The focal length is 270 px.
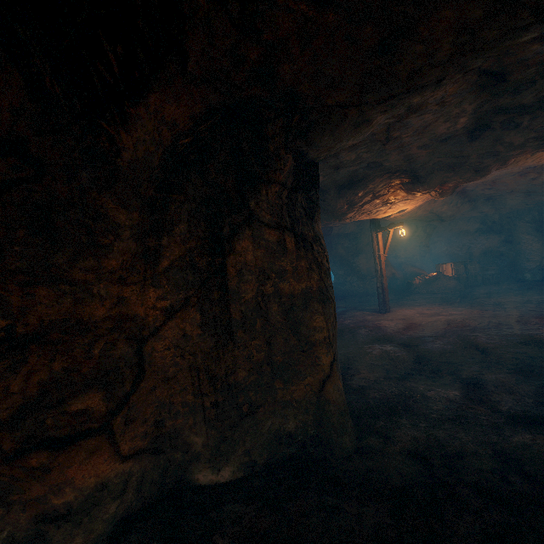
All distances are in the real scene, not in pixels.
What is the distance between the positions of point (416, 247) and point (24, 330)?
81.3 ft

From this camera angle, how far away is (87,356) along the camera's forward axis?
2531 millimetres

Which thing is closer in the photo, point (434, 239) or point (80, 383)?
point (80, 383)

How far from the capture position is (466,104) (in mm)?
4938

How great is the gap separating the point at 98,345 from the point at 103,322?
22cm

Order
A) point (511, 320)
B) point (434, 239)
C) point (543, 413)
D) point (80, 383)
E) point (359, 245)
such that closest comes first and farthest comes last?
point (80, 383)
point (543, 413)
point (511, 320)
point (359, 245)
point (434, 239)

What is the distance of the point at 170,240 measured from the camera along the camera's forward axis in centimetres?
316

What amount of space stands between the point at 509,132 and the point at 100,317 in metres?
8.30

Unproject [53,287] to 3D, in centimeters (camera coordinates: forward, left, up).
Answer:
(237, 191, -14)

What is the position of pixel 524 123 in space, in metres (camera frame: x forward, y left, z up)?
(5.60, -5.19, 3.05)

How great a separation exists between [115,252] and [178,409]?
2090mm

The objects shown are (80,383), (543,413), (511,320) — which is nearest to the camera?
(80,383)

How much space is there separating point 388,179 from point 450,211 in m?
8.16

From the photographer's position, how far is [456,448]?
361cm

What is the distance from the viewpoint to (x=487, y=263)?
2120 cm

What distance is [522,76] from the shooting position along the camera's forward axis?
4.29 meters

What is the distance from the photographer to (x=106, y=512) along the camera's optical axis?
9.37 feet

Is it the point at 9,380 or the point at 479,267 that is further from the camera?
the point at 479,267

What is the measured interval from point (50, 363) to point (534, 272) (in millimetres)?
25910

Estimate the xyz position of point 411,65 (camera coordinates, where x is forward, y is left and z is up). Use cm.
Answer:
(270, -139, 206)

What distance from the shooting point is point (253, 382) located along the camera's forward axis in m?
3.85

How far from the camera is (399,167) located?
25.5ft

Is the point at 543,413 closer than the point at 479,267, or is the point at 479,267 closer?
the point at 543,413
